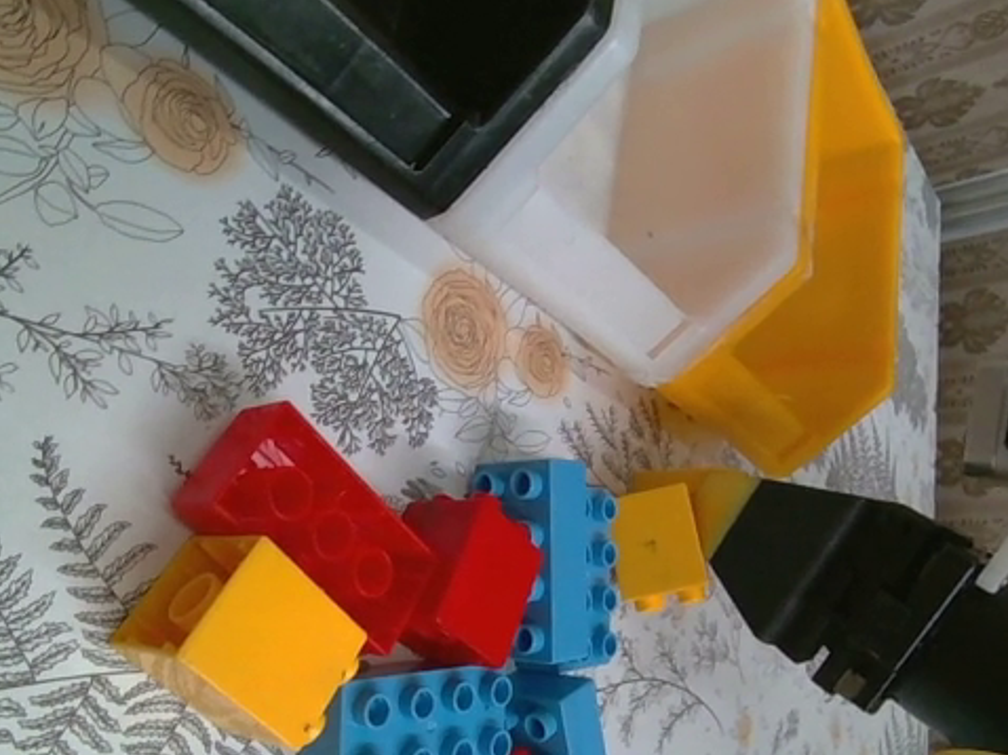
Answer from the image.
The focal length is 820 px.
Q1. If I'm facing the camera, should I look to my left or right of the yellow lego at x=235, y=629 to find the blue brick at x=403, y=734?
A1. Left

Q2. Which side of the blue brick at x=403, y=734, left or right from the camera's view, can a gripper come in from sideways with no risk of bumping the yellow lego at x=235, y=629?
A2. Right

